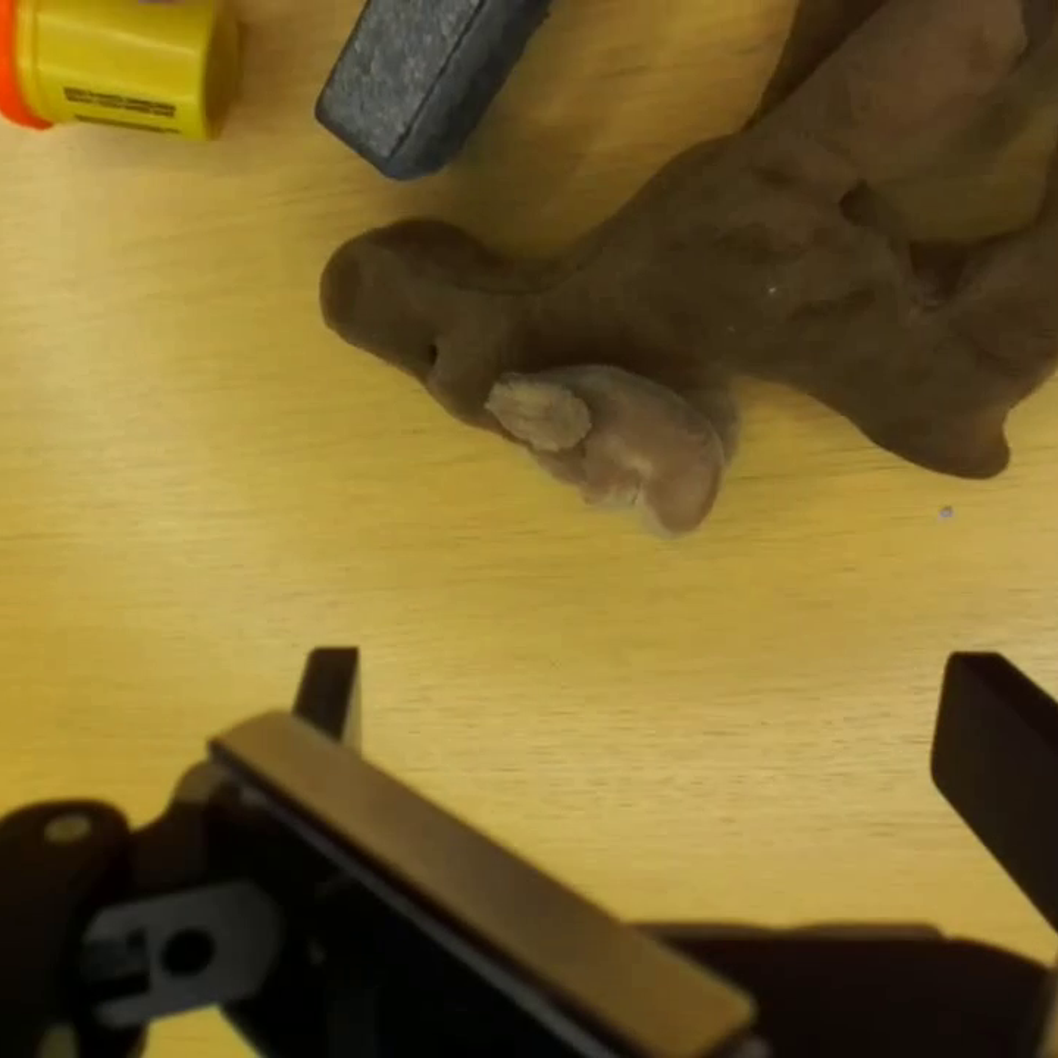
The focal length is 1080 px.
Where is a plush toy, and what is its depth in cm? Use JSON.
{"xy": [747, 276], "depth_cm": 25.0}
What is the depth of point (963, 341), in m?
0.251
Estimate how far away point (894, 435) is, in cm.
27.1
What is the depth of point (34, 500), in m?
0.406
